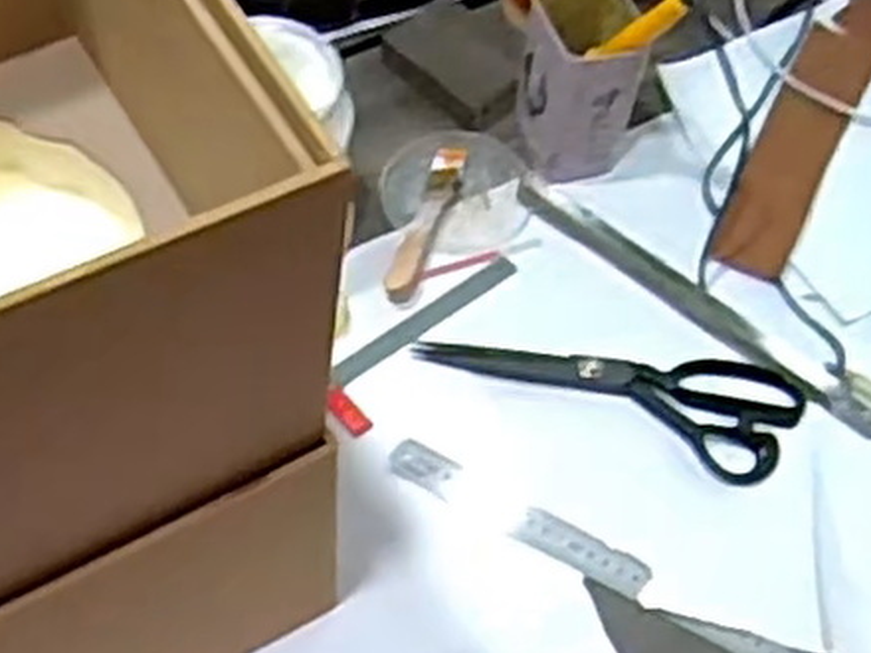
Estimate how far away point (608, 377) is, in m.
0.83
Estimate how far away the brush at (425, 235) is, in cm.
88.4
